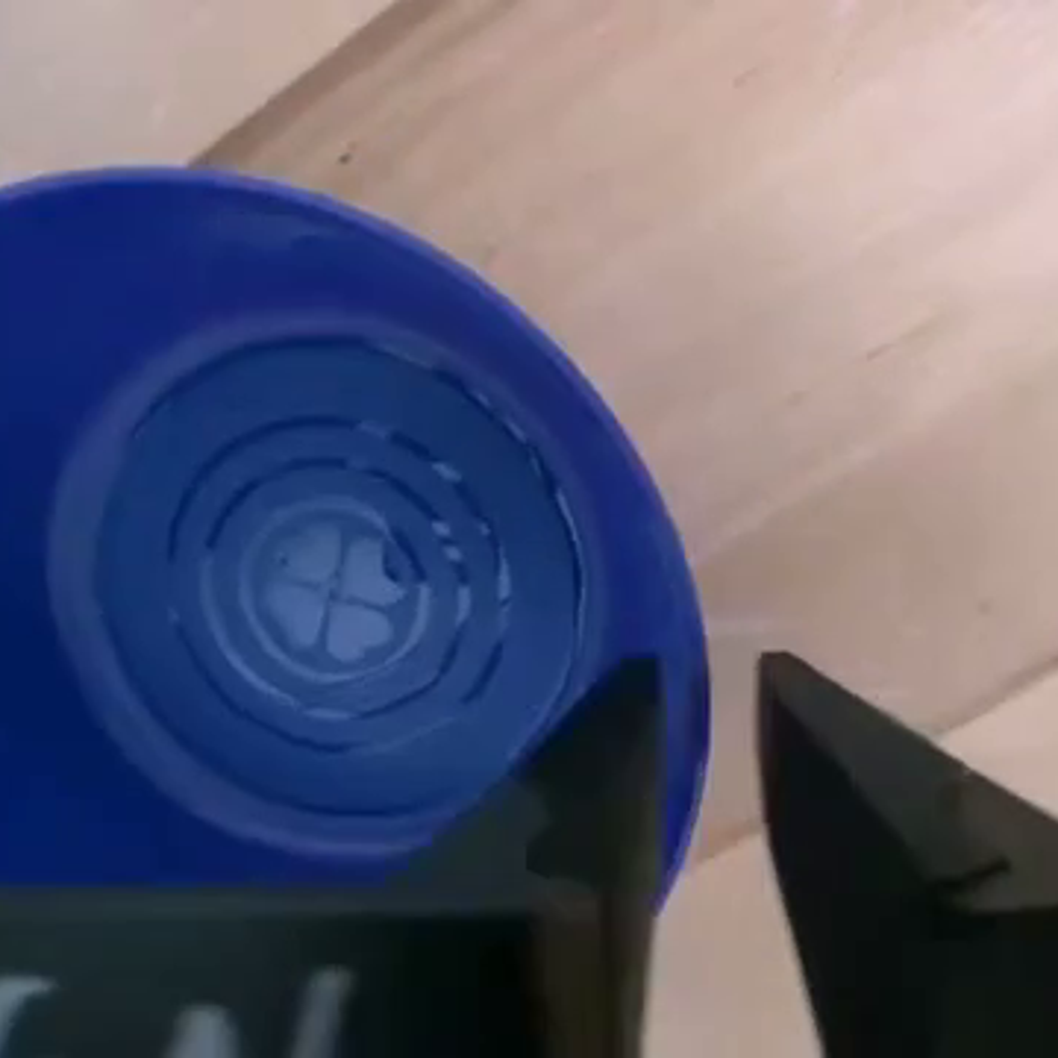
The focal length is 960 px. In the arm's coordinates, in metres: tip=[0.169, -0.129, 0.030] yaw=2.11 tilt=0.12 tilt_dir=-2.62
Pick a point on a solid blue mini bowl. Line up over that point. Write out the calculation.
Solid blue mini bowl: pixel (198, 542)
Spot straight below the gripper: (690, 587)
Gap right in the picture ≈ -0.074 m
Gap up in the picture ≈ 0.011 m
Picture right, in the arm's axes = (cos(yaw), sin(yaw)) = (cos(2.11), sin(2.11)) = (-0.513, 0.858)
Picture up, in the arm's axes = (-sin(yaw), cos(yaw)) = (-0.858, -0.513)
Move = gap right × picture right + gap up × picture up = -0.074 × (-0.513, 0.858) + 0.011 × (-0.858, -0.513) = (0.029, -0.069) m
Target = tip + move = (0.169, -0.129) + (0.029, -0.069) = (0.198, -0.198) m
Length of the move = √(0.029² + (-0.069)²) = 0.075 m
Lined up before the move (within 0.02 m)? 0.075 ≥ 0.02, so no
